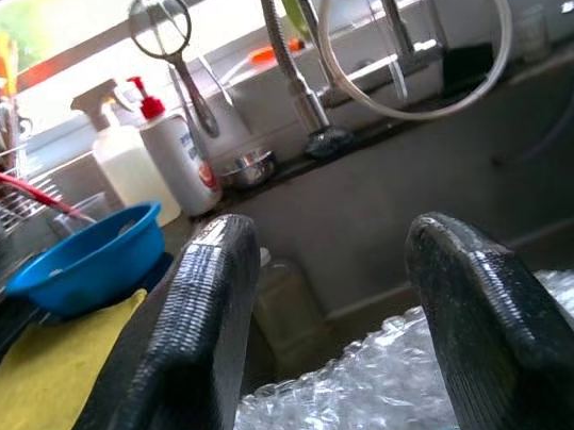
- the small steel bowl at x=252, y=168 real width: 8 cm
